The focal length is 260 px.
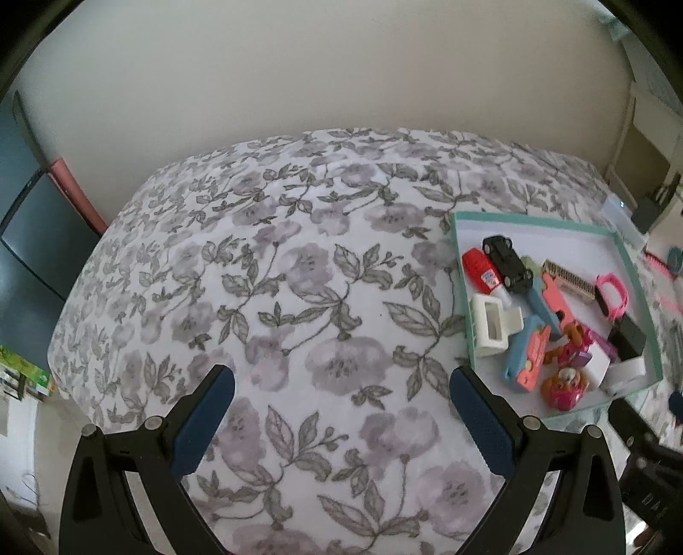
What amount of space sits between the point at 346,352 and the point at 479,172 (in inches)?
13.15

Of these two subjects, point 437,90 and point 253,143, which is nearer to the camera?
point 437,90

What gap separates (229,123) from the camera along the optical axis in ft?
1.78

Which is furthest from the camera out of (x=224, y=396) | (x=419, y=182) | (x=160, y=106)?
(x=160, y=106)

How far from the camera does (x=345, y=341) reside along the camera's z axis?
0.829 feet

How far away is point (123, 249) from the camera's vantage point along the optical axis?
44.2 cm

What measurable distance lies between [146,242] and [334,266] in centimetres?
41.5

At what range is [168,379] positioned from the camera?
0.849 ft

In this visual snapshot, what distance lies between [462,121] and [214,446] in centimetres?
68.6

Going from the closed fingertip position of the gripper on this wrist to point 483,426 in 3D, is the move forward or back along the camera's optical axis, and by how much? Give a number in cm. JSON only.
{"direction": "back", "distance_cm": 5.5}

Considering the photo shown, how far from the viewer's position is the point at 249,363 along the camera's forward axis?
10.06 inches

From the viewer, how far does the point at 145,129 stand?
0.55 meters

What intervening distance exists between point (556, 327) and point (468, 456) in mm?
149

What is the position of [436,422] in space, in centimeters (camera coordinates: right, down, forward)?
(8.3, 11.2, 19.7)

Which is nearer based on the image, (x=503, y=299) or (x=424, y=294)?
(x=503, y=299)

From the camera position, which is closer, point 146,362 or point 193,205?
point 146,362

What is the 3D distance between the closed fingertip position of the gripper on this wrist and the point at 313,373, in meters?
0.12

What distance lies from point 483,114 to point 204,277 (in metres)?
0.61

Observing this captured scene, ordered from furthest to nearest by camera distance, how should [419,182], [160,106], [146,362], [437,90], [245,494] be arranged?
[160,106] > [437,90] > [419,182] > [146,362] > [245,494]

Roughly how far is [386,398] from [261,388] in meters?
0.12

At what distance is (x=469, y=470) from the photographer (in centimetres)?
16.7

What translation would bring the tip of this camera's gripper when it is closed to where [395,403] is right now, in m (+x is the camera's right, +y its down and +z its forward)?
(0.048, 0.062, 0.083)

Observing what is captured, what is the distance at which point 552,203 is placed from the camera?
0.29m

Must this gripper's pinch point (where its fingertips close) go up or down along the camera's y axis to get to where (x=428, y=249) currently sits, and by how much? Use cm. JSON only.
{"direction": "up", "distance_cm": 8.7}

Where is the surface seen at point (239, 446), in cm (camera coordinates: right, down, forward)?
(-9.8, 14.9, 21.0)

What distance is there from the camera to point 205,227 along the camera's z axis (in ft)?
1.29

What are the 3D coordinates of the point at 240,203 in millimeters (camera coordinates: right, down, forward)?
(-172, -154, 409)
